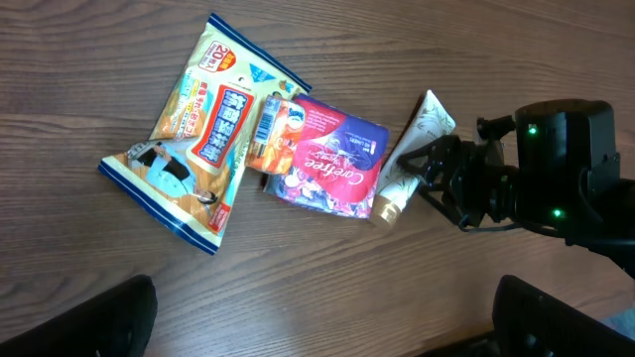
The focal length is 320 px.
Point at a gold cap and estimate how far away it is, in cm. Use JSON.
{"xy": [384, 214], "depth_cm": 41.7}
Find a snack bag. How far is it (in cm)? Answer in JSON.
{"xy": [177, 172], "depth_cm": 31.8}
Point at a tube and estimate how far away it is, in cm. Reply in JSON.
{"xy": [433, 124], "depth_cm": 47.1}
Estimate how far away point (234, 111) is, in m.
0.341
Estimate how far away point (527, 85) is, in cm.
58.9
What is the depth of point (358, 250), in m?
0.458
